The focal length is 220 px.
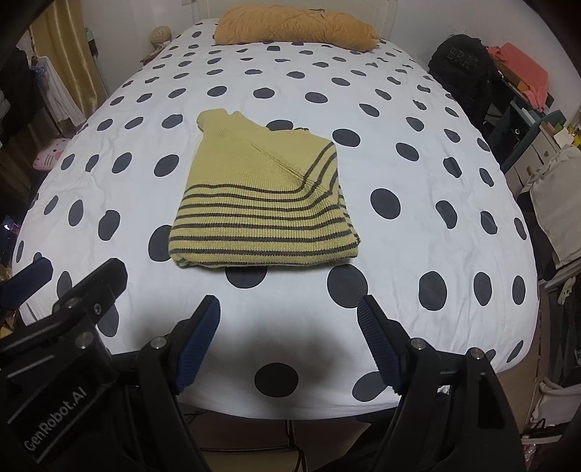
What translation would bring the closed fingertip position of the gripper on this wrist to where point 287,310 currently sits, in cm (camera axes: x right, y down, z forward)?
(-0.3, 5.8, 15.4)

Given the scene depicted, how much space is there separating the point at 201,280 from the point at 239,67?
74.7 cm

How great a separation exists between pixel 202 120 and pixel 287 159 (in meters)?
0.262

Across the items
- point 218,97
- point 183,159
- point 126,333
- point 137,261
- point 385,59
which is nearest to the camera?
point 126,333

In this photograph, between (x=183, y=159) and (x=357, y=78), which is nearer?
(x=183, y=159)

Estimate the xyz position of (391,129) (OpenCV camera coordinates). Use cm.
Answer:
(25.9, -27.5, 46.8)

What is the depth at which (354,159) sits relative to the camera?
15.93 inches

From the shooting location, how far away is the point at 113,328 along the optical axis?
9.70 inches

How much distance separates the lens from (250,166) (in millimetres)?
323

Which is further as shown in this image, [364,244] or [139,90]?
[139,90]

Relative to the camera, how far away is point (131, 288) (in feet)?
0.911

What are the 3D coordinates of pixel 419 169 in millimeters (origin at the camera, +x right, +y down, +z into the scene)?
(288, -153, 411)

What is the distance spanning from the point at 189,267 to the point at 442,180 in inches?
20.91

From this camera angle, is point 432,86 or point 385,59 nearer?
point 432,86

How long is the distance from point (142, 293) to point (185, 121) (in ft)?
1.349

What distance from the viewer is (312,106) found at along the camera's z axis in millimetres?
487

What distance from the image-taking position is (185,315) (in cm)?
27.0

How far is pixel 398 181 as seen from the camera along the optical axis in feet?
1.274

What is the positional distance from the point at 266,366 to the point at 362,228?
0.248 meters

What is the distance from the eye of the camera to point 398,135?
0.459m

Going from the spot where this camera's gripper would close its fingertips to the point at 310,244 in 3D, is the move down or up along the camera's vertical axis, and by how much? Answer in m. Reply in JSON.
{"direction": "up", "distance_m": 0.029}

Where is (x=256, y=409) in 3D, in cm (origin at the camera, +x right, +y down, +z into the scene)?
(-4.4, 23.3, 23.6)

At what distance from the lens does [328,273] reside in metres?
0.306

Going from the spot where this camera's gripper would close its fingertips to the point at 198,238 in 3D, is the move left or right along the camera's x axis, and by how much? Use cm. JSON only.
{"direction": "left", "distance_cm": 11.8}

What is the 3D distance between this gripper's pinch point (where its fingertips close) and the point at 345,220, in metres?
0.171

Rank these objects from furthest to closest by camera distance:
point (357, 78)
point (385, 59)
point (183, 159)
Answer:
point (385, 59), point (357, 78), point (183, 159)

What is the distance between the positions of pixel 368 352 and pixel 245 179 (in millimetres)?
298
